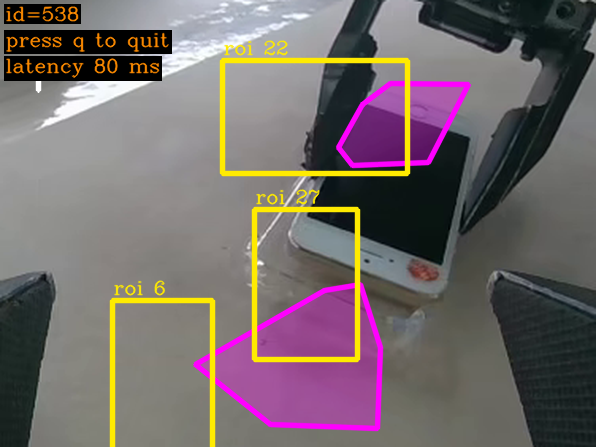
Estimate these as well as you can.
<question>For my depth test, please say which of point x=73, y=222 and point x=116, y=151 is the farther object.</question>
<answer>point x=116, y=151</answer>
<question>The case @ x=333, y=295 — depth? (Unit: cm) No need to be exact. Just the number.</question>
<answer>21</answer>
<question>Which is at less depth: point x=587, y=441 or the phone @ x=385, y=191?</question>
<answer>point x=587, y=441</answer>
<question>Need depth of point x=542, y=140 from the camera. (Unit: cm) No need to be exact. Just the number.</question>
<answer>23</answer>
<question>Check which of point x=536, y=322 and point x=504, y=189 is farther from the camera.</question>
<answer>point x=504, y=189</answer>
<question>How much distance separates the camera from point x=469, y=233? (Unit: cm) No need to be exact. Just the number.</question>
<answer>25</answer>
